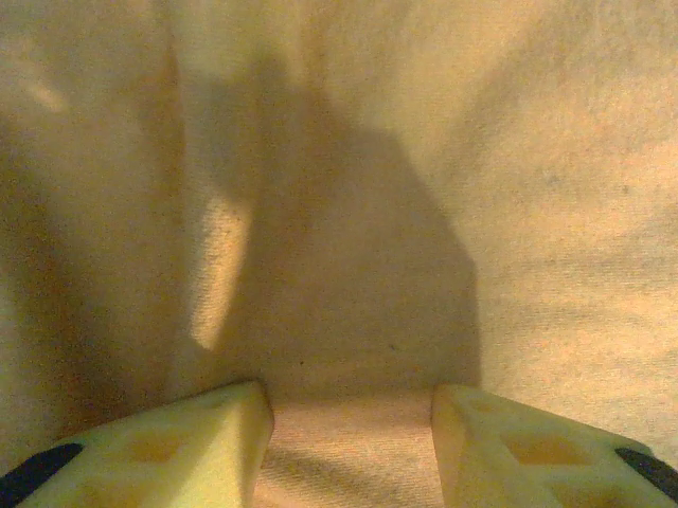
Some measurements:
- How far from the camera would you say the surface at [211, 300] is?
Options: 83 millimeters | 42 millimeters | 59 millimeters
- 83 millimeters
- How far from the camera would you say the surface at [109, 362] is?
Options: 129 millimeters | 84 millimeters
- 84 millimeters
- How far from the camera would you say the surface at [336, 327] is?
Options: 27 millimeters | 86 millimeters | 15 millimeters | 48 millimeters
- 86 millimeters
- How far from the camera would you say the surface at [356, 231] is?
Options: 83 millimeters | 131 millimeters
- 83 millimeters
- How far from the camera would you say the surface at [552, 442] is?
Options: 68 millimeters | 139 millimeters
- 68 millimeters
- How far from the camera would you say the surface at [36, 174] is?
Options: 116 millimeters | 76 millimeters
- 76 millimeters
